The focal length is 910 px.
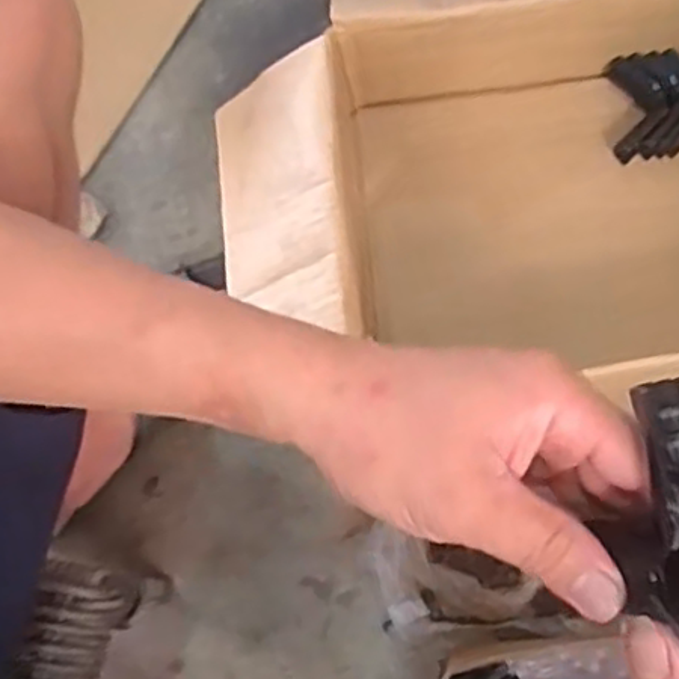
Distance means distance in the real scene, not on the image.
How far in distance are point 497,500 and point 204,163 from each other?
1.858ft

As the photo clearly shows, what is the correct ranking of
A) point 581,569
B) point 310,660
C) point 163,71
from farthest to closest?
point 163,71 > point 310,660 > point 581,569

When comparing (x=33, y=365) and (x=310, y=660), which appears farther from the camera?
(x=310, y=660)

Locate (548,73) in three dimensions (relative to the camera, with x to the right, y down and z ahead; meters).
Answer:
(0.181, -0.231, 0.760)

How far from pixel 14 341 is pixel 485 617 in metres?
0.462

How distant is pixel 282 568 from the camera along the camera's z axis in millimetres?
718

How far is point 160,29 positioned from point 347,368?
0.641m

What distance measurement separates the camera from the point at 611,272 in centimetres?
74.0

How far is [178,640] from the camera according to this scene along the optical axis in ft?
2.352

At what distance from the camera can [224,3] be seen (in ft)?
2.740

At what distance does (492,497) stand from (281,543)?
0.452m

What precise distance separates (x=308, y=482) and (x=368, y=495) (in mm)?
430

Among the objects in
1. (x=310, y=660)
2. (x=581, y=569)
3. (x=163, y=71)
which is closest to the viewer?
(x=581, y=569)

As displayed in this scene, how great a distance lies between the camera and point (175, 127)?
2.691ft

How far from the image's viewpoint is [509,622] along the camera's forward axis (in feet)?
2.192

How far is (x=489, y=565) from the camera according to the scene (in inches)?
27.03

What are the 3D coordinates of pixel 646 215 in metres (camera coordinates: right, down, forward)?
(0.259, -0.105, 0.743)

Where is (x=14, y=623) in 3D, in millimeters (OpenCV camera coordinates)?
(-174, 152, 523)

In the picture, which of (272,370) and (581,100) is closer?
(272,370)

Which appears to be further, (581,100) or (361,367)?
(581,100)

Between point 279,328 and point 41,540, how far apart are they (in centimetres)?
25.4

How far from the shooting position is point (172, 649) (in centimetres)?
71.7

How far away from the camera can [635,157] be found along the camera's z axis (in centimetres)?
74.9
